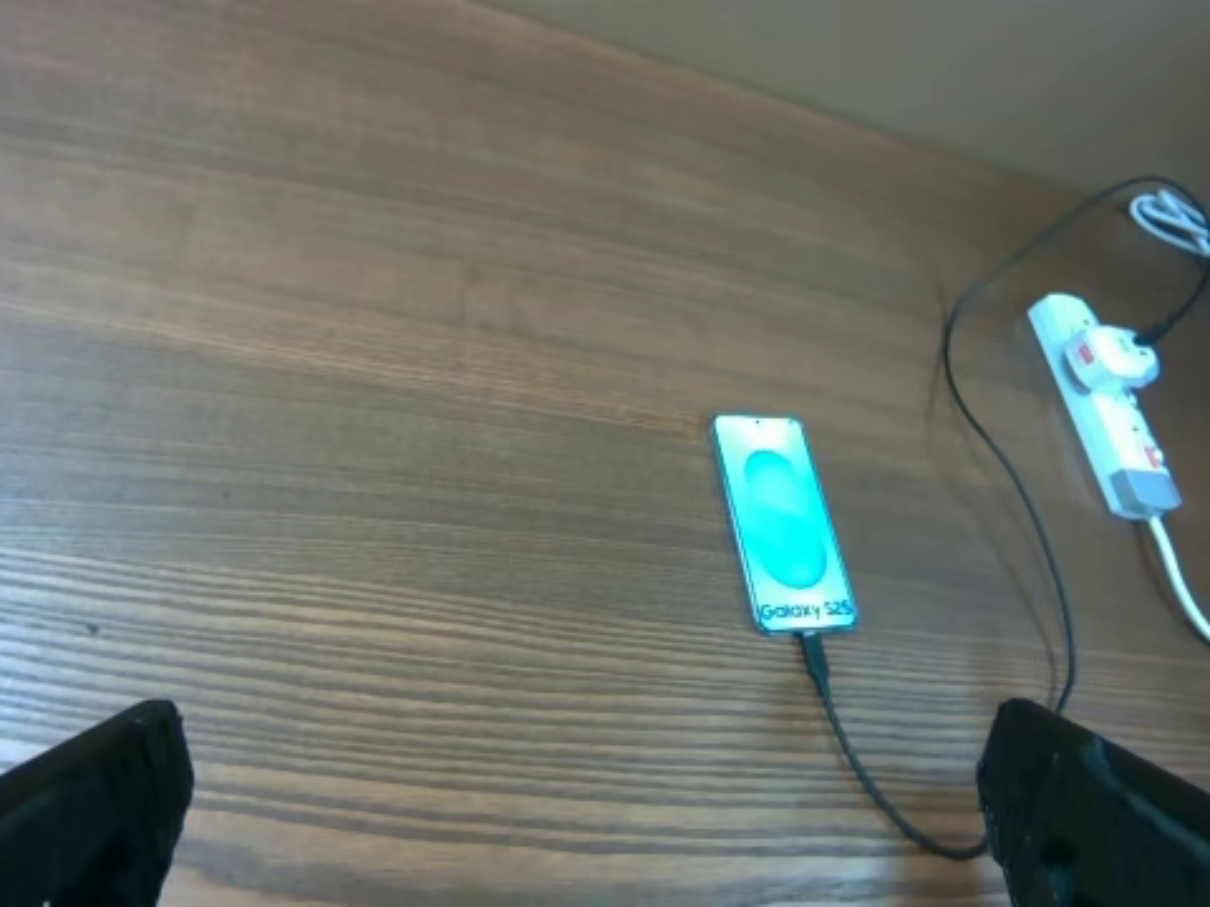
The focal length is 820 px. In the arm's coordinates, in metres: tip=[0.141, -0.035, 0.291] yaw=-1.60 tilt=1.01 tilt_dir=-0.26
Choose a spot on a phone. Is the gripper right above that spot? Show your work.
Phone: pixel (800, 593)
Spot straight below the gripper: (345, 869)
Offset right in the picture ≈ 0.240 m
Offset up in the picture ≈ 0.153 m
Picture right, in the arm's axes = (cos(yaw), sin(yaw)) = (cos(-1.60), sin(-1.60)) = (-0.029, -1.000)
Picture up, in the arm's axes = (-sin(yaw), cos(yaw)) = (1.000, -0.029)
Move = offset right * picture right + offset up * picture up = 0.240 * (-0.029, -1.000) + 0.153 * (1.000, -0.029) = (0.146, -0.244) m
Goal = tip + move = (0.141, -0.035) + (0.146, -0.244) = (0.287, -0.279) m
Length of the move = sqrt(0.146^2 + (-0.244)^2) = 0.284 m
Lined up (within 0.02 m)? 0.284 >= 0.02, so no
